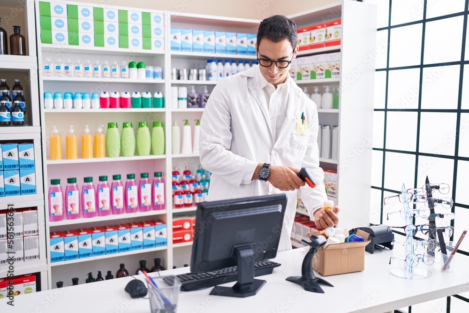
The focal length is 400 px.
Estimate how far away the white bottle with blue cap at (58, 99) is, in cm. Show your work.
Opposite edges: (58, 91), (58, 109)
Actual size ≈ 13.4 cm
Apparent size = 109 − 91 = 18 px
Depth = focal length × actual size ÷ apparent size = 400 × 13.4 ÷ 18 = 297.8 cm
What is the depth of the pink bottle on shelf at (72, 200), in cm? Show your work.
Opposite edges: (71, 177), (72, 219)
Actual size ≈ 33.2 cm
Apparent size = √((72 − 71)² + (219 − 177)²) = 42 px
Depth = focal length × actual size ÷ apparent size = 400 × 33.2 ÷ 42 = 316.2 cm
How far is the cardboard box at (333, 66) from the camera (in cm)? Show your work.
Opposite edges: (332, 52), (332, 77)
Actual size ≈ 20.0 cm
Apparent size = 77 − 52 = 25 px
Depth = focal length × actual size ÷ apparent size = 400 × 20.0 ÷ 25 = 320.0 cm
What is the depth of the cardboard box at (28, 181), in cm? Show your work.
Opposite edges: (27, 168), (28, 194)
Actual size ≈ 18.7 cm
Apparent size = √((28 − 27)² + (194 − 168)²) = 26 px
Depth = focal length × actual size ÷ apparent size = 400 × 18.7 ÷ 26 = 287.7 cm
